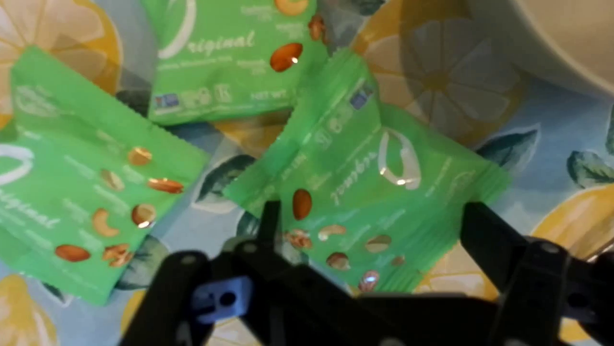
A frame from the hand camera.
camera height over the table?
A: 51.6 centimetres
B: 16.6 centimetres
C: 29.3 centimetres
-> B: 16.6 centimetres
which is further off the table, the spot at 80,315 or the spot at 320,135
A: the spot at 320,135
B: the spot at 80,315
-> A: the spot at 320,135
